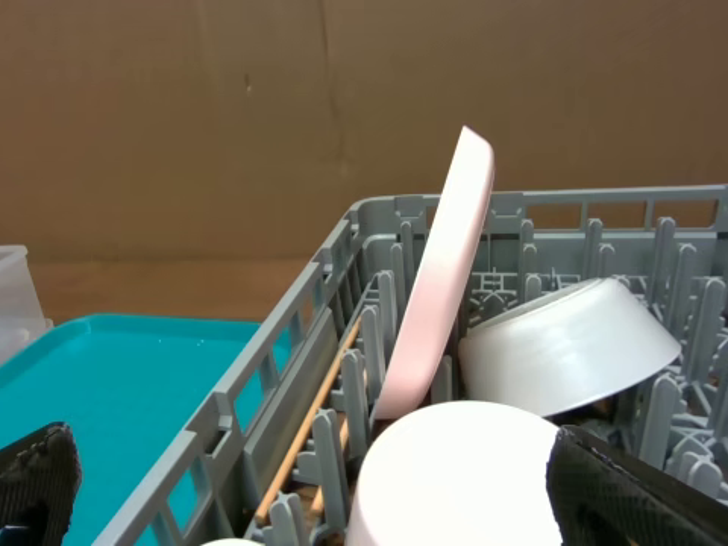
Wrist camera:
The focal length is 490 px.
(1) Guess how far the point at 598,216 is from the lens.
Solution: Depth: 18.8 inches.
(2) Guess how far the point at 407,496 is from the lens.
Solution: Depth: 7.4 inches.
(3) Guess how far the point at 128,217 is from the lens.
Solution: Depth: 26.9 inches.
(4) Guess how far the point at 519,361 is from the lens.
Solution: Depth: 10.5 inches.
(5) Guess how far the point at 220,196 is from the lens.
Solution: Depth: 25.2 inches.
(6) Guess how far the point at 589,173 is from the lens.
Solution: Depth: 21.7 inches.
